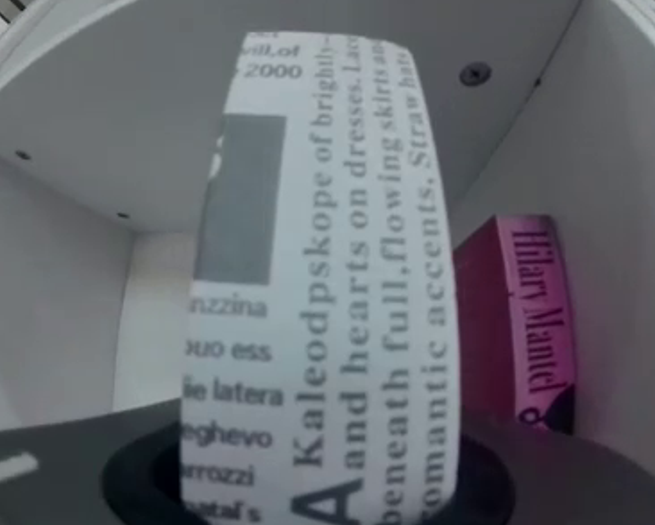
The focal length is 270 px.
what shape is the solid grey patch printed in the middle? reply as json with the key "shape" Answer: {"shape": "rectangle"}
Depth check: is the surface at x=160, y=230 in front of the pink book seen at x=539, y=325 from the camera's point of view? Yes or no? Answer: no
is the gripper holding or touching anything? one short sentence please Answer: it's not clear if anything is gripped, but a white text-printed object rises from the dark part at the bottom.
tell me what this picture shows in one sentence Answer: a white thing covered in printed grey text stands up close to the camera inside a white compartment, with a pink hilary mantel book leaning at the right.
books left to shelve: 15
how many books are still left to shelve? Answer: 15 books
